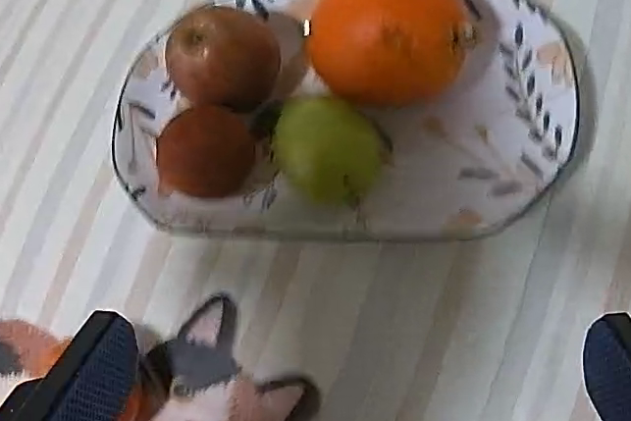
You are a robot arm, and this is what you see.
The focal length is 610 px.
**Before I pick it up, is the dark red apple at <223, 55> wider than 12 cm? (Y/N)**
N

